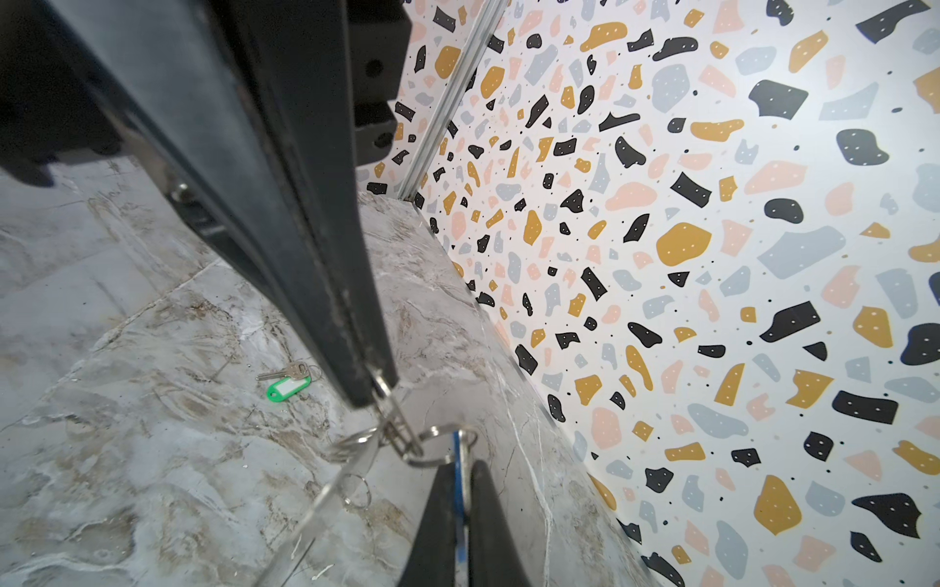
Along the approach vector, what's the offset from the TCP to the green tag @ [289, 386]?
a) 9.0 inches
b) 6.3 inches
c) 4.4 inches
a
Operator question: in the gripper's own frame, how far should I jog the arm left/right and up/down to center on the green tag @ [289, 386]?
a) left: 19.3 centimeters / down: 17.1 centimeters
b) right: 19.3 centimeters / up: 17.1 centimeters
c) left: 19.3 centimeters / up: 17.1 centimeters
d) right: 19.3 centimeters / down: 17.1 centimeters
a
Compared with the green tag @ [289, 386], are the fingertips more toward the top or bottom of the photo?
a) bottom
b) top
a
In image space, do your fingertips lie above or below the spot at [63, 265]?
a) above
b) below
b
